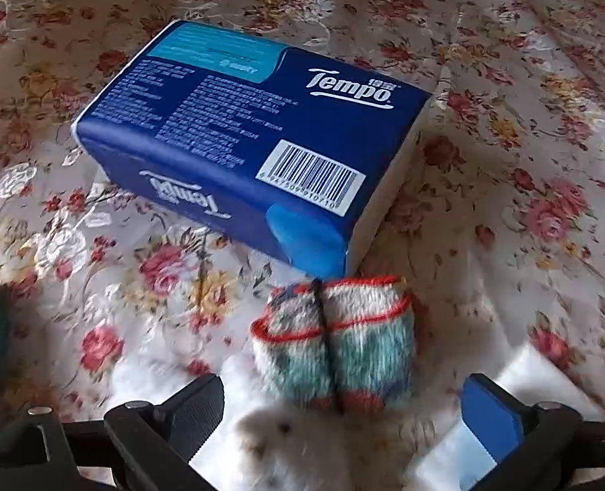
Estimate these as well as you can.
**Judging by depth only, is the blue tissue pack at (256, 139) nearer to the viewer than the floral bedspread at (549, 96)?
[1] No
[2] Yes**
[2] Yes

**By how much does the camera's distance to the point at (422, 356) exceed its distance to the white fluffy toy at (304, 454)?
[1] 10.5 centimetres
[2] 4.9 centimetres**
[2] 4.9 centimetres

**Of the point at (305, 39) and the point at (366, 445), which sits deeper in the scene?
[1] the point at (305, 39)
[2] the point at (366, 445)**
[1] the point at (305, 39)

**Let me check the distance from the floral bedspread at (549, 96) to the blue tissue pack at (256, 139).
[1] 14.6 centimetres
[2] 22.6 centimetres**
[2] 22.6 centimetres

